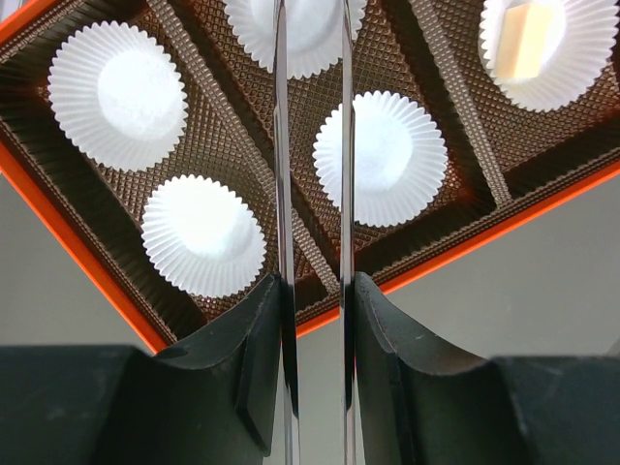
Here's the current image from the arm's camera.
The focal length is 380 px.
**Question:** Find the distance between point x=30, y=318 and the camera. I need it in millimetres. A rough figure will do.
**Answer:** 277 millimeters

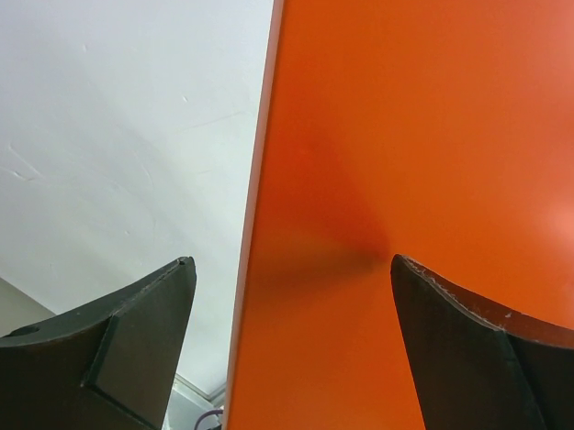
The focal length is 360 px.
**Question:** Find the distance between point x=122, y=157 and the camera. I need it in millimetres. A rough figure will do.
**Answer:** 588 millimeters

